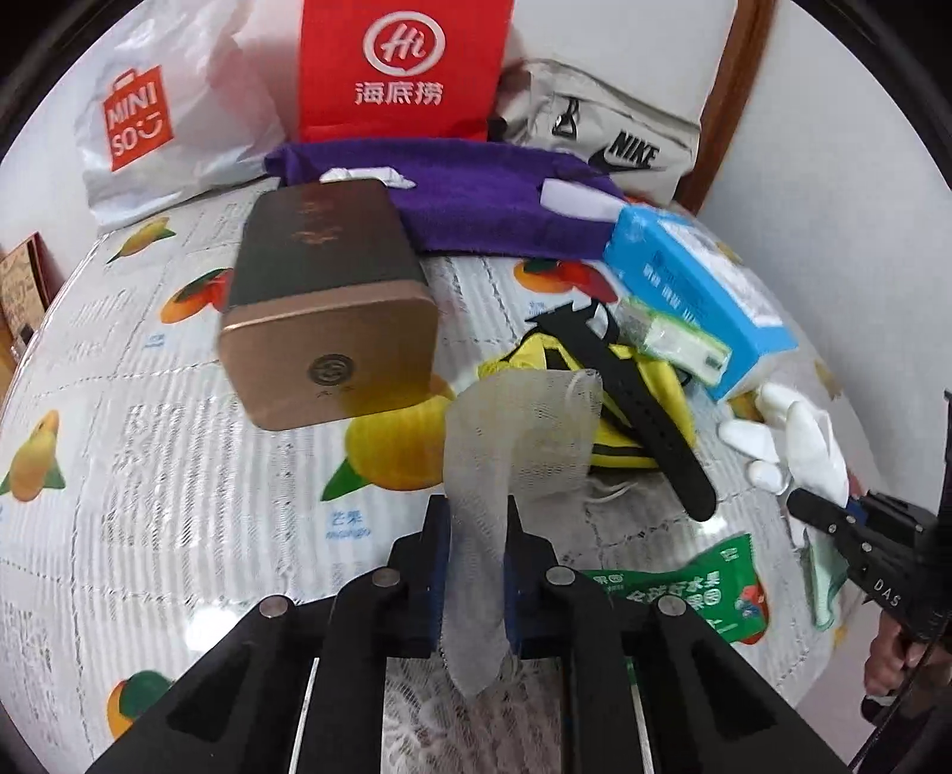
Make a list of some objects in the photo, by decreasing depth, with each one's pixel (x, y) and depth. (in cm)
beige nike bag: [646, 150]; 37.3 cm
purple fabric tray: [468, 196]; 29.8 cm
blue cardboard box: [673, 266]; 20.8 cm
green snack packet: [657, 334]; 15.9 cm
green snack packet: [722, 583]; 13.2 cm
brown metal tin box: [331, 314]; 10.9 cm

